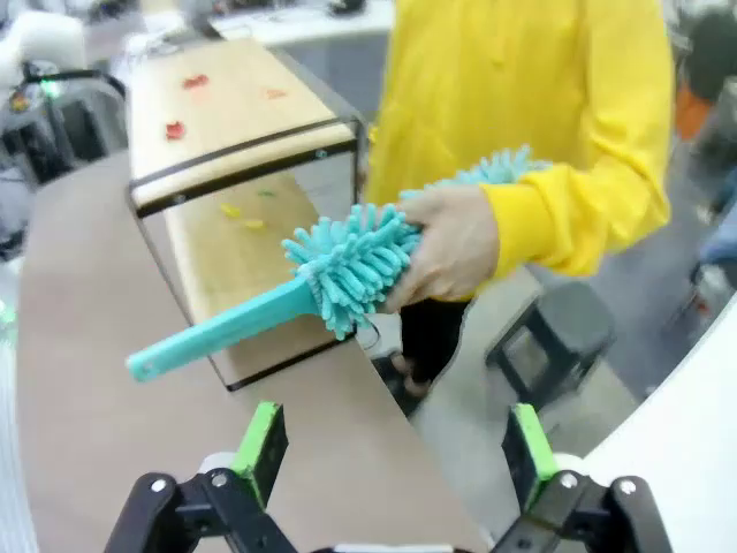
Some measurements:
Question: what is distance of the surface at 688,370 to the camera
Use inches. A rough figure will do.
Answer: 23 inches

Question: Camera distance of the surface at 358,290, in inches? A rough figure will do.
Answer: 12 inches

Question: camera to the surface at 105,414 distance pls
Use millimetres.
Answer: 522 millimetres

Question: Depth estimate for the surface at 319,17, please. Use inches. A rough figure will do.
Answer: 69 inches

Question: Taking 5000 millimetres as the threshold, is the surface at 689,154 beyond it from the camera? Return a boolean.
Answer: false

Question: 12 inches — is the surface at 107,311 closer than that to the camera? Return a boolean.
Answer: false

